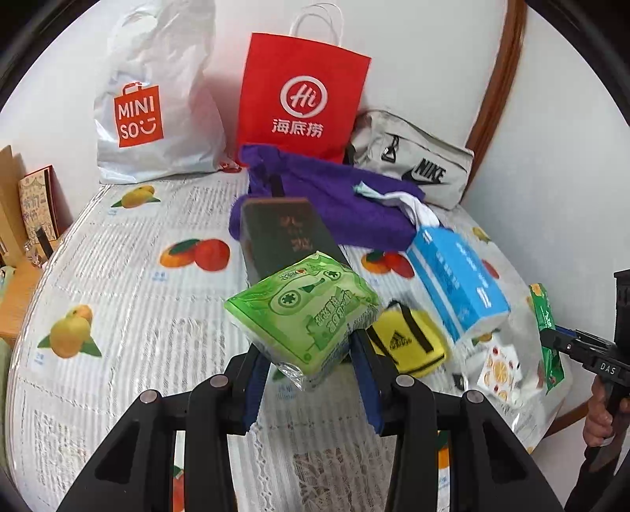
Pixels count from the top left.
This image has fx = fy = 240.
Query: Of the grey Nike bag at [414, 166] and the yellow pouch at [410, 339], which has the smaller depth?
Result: That's the yellow pouch.
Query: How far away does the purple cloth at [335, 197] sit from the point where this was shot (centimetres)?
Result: The depth is 40 centimetres.
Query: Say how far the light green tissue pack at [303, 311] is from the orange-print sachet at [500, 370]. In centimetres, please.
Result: Around 24 centimetres, point to point.
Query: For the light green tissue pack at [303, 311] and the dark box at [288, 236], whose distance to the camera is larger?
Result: The dark box, by depth.
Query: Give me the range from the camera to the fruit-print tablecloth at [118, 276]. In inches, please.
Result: Approximately 8 inches.
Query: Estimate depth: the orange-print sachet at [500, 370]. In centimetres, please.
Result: It's roughly 19 centimetres from the lens.
